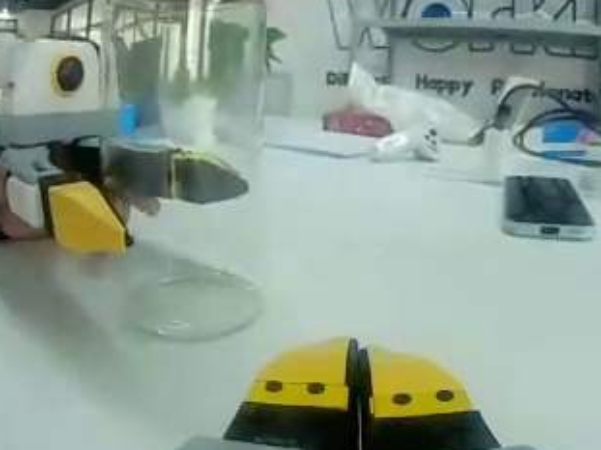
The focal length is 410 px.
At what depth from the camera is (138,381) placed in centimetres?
13.6

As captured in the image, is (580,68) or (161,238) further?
(580,68)

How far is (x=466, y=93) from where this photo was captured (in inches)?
97.54

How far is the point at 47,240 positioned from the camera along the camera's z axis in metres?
0.263

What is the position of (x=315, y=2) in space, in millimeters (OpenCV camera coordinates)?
(78, -1739, 2921)

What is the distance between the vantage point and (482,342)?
162 millimetres

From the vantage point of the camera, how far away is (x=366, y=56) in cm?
276.4

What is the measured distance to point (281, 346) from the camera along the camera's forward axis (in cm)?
16.8

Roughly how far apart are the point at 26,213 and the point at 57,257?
0.078 meters

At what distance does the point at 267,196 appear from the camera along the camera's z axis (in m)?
0.416

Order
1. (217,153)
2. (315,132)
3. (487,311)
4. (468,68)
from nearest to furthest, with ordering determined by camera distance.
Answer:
(217,153) < (487,311) < (315,132) < (468,68)

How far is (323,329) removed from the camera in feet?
0.596

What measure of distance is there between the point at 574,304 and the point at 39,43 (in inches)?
13.46

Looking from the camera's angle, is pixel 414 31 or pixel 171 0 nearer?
pixel 171 0

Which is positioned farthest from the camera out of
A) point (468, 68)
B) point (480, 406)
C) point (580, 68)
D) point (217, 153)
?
point (468, 68)

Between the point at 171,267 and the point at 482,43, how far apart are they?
2.745 metres

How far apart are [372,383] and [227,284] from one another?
9.3 cm

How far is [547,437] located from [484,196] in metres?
0.339

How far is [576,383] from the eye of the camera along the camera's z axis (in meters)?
0.123

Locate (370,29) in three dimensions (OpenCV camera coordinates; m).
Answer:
(0.470, -1.377, 2.657)

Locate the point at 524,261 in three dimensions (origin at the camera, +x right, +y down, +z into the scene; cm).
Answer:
(14.4, 2.9, 24.2)

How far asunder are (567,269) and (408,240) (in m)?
0.114

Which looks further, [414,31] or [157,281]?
[414,31]
